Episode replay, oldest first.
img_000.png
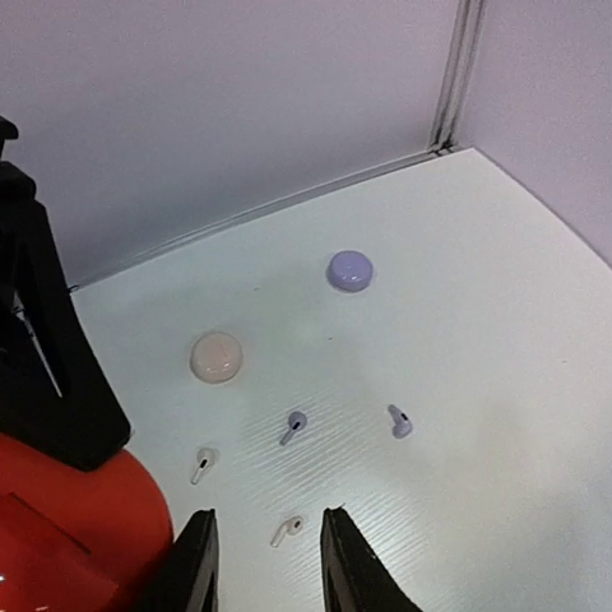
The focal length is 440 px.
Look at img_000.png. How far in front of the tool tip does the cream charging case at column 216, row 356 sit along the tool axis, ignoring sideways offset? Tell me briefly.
Approx. 0.289 m.
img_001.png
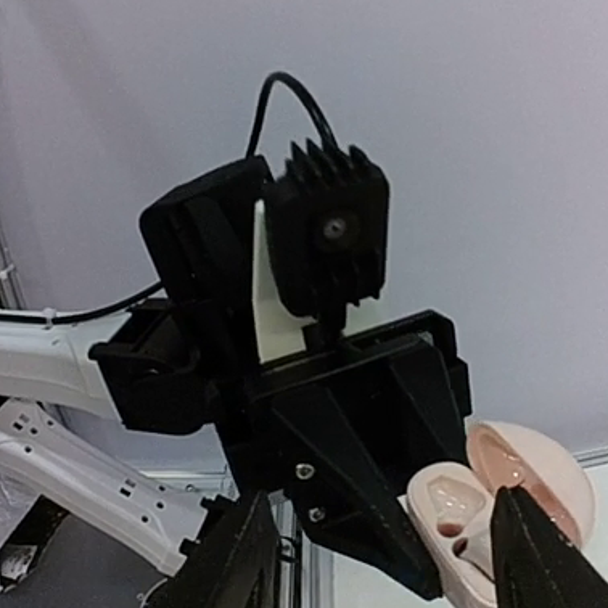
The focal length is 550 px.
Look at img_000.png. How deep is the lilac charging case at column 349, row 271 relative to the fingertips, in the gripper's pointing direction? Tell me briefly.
Approximately 0.373 m.
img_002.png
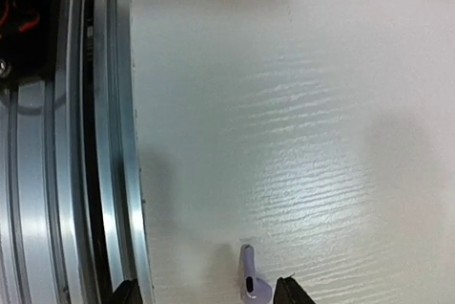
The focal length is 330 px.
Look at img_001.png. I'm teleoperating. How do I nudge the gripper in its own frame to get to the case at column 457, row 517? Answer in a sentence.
The fingertips need to go 0.019 m to the right, 0.028 m down and 0.019 m forward.
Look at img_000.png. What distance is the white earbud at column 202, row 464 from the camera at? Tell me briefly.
Depth: 0.350 m.
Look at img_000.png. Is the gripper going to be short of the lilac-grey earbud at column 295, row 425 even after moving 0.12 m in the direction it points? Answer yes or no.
Yes
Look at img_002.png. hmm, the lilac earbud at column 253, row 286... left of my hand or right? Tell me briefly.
Should be right.
